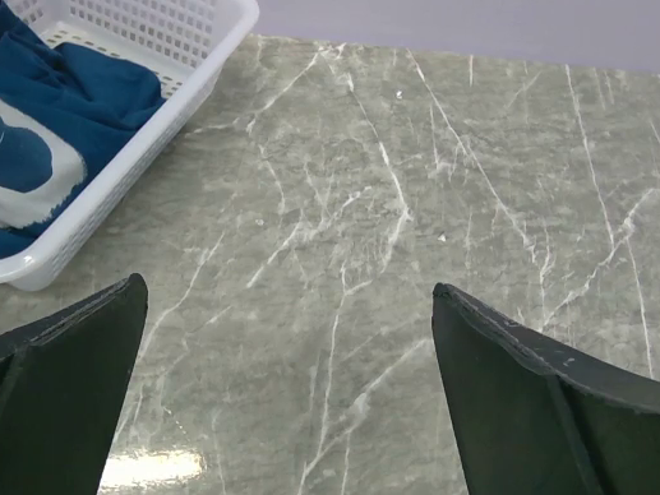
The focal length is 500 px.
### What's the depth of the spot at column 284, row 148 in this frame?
50.5 cm

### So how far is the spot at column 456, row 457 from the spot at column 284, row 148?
31.9 cm

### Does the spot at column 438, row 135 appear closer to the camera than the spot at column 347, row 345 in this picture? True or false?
false

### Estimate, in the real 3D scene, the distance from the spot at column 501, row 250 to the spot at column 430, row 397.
17.5 cm

